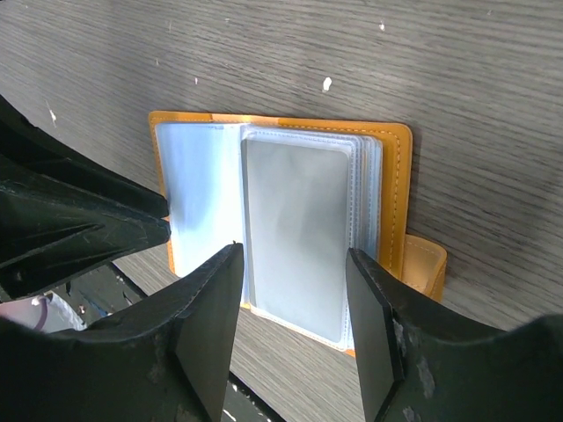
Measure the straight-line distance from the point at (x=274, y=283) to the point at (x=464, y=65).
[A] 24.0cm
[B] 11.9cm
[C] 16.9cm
B
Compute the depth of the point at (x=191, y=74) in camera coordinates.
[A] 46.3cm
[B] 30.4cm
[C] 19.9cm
C
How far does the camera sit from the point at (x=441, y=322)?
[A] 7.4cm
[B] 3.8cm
A
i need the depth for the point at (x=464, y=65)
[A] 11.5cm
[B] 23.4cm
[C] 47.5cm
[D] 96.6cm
A
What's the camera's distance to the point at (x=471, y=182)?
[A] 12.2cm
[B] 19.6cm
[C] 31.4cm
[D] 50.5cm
A
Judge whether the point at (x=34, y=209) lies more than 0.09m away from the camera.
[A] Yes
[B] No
A
